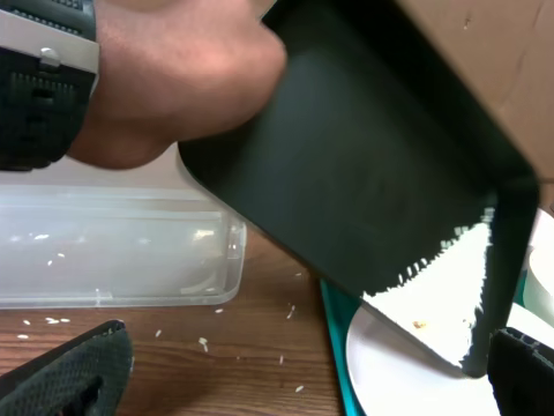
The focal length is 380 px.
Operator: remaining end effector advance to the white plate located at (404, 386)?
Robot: 11.3 cm from the fingertips.
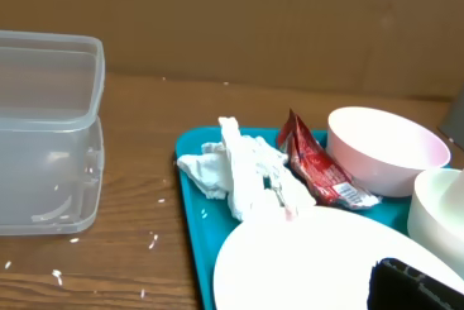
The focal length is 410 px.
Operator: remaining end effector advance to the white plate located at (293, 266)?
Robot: 15.9 cm from the fingertips.
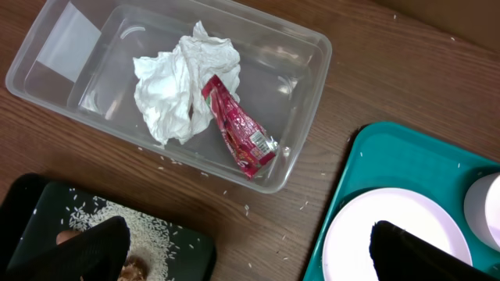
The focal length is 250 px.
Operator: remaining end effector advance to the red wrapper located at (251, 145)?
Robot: 23.6 cm from the fingertips.
